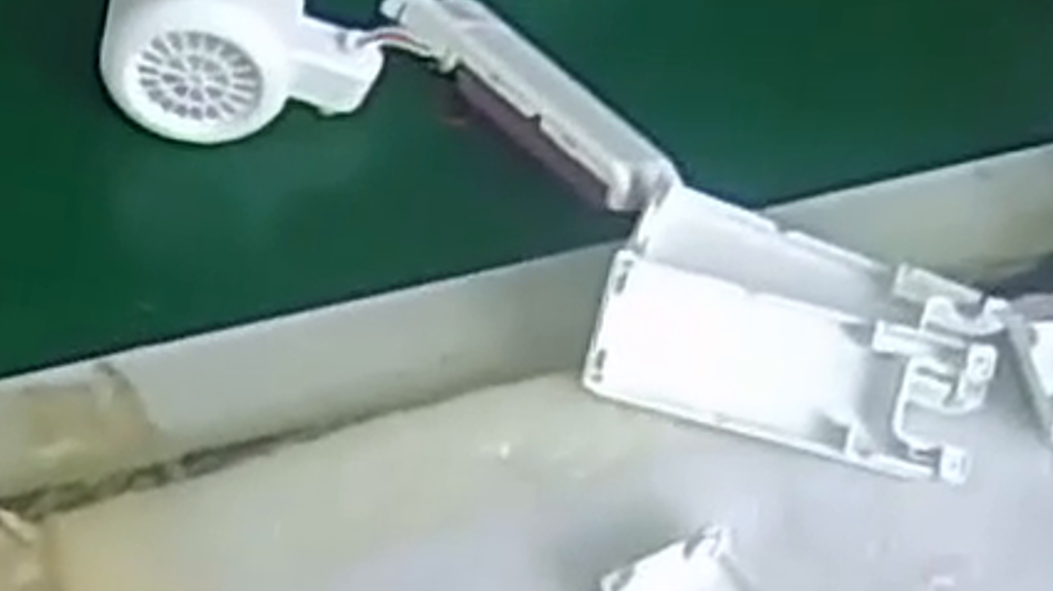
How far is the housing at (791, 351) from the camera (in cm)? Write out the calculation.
Edges: (605, 284), (986, 399)
Real span ~ 11.1 cm
Span in the image = sqrt((986 - 605)**2 + (399 - 284)**2) = 398 px
Focal length ~ 1840 px
Depth = focal length * real span / span in the image = 1840 * 11.1 / 398 = 51.3 cm
